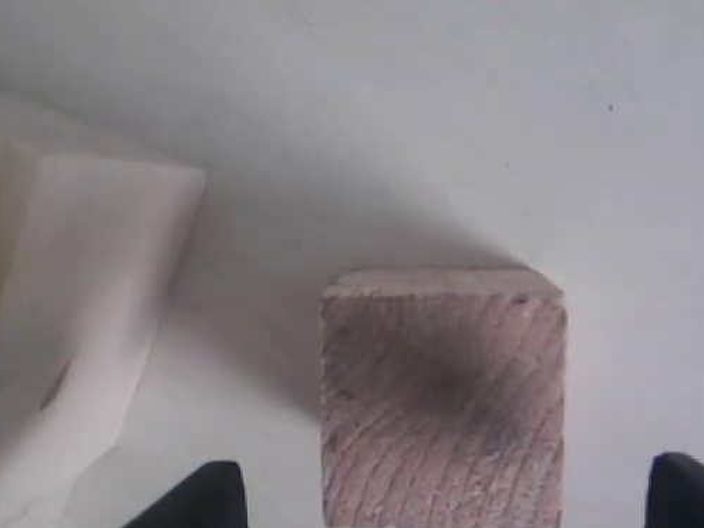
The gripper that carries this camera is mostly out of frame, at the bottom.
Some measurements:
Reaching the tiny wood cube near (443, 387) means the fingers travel 0 millimeters to the left, 10 millimeters up and 26 millimeters forward.
